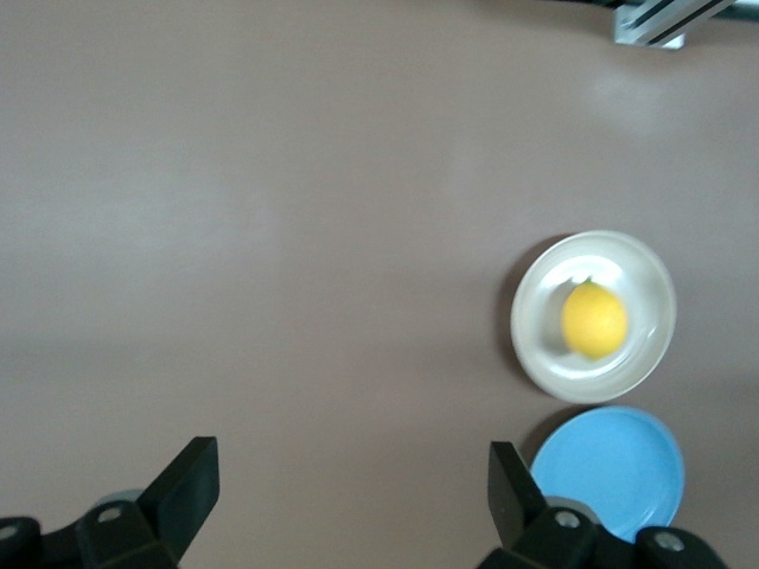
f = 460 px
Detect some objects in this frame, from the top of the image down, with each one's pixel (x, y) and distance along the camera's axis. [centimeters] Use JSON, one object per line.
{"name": "white bowl", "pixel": [620, 262], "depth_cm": 54.2}
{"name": "yellow lemon", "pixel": [593, 318], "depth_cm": 48.9}
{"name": "blue plate", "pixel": [622, 462], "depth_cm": 56.1}

